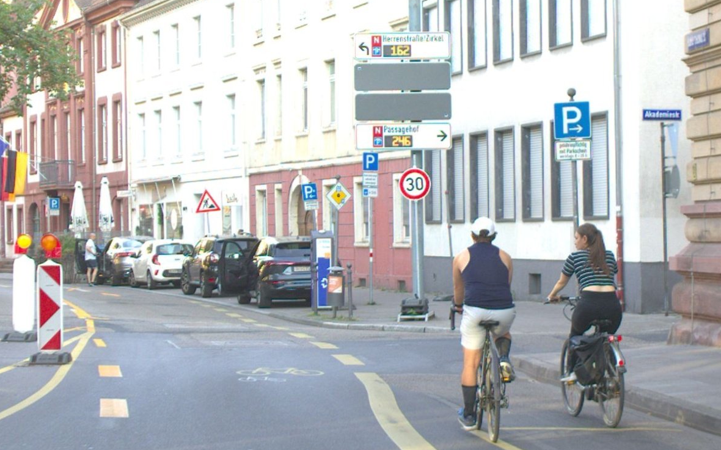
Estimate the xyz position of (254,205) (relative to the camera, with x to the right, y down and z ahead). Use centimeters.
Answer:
(-358, -66, 7089)

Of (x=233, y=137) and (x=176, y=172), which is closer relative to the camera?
(x=233, y=137)

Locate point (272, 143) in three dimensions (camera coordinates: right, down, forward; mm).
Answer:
(-2875, -2663, 68556)

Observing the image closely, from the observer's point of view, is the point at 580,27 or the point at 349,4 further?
the point at 349,4

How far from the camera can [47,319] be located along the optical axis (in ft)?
98.6

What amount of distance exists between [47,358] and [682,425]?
9525 mm

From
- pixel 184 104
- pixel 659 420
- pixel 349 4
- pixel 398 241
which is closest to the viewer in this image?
pixel 659 420

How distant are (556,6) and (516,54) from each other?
9.58 feet

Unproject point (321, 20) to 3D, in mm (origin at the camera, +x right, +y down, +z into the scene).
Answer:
(-1164, -6059, 62446)

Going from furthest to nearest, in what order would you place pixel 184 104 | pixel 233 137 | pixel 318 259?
pixel 184 104, pixel 233 137, pixel 318 259

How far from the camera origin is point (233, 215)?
7300 centimetres

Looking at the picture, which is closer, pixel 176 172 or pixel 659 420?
pixel 659 420

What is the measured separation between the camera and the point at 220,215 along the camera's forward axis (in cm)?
7563

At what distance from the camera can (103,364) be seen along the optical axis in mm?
23622

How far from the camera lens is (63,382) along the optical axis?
20715 mm

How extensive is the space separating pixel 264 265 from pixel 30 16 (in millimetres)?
9165

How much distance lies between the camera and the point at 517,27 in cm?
4647

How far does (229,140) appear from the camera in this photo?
2896 inches

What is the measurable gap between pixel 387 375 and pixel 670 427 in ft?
19.5

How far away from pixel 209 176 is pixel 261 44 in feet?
25.5

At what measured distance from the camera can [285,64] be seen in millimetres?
67054

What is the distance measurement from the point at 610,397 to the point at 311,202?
151ft

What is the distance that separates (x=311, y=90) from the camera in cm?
6349
